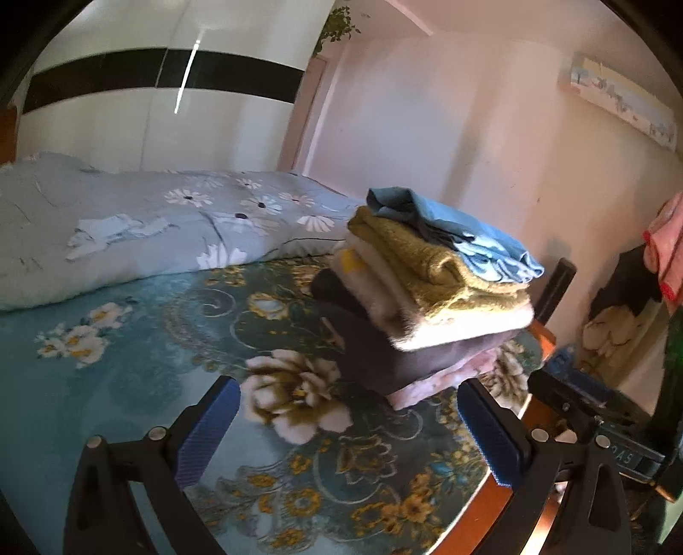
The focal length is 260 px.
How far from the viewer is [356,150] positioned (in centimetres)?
265.7

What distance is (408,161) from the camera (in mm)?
2201

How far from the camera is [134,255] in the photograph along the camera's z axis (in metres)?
0.41

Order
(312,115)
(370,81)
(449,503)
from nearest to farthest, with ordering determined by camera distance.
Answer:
(449,503)
(370,81)
(312,115)

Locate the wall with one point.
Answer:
(615, 206)

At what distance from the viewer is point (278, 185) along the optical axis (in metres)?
1.19

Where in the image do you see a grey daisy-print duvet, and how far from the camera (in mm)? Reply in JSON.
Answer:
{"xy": [141, 226], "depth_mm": 486}

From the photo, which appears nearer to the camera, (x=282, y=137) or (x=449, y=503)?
(x=449, y=503)

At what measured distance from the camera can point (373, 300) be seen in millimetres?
294

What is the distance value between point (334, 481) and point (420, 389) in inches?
7.38

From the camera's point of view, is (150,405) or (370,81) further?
(370,81)

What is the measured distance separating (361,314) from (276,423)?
0.574 feet

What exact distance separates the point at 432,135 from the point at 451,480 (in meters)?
2.47

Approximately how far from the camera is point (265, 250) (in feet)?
1.97

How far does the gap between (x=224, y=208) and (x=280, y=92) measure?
1344 millimetres

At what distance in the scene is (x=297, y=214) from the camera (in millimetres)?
889

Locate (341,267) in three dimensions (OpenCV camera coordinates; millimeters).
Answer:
(-6, -42, 351)

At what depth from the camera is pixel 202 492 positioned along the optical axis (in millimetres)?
189

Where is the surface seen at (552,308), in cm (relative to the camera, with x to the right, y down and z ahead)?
(128.5, 6.4, 125.5)
